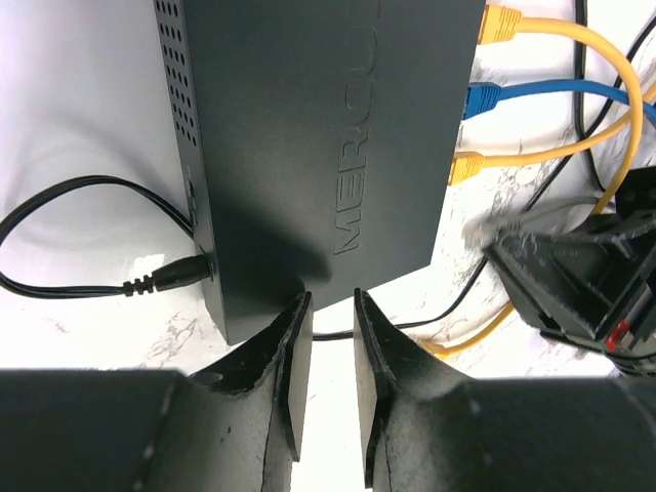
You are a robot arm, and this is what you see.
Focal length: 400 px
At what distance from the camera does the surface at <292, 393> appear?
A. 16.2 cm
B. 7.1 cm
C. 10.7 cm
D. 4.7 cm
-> C
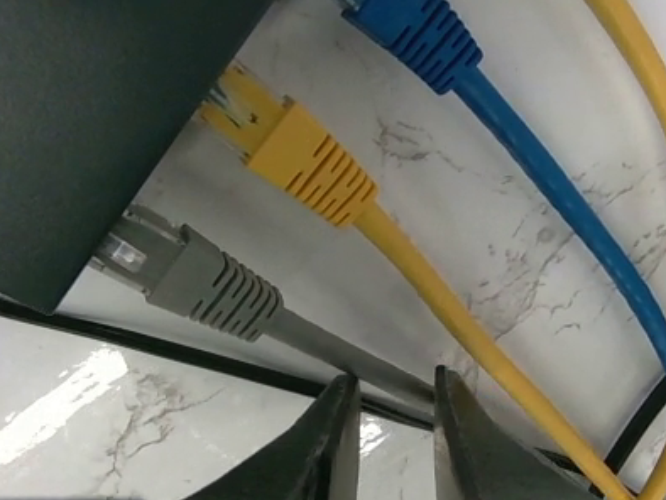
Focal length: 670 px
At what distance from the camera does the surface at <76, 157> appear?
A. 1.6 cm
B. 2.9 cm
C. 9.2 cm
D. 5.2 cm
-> C
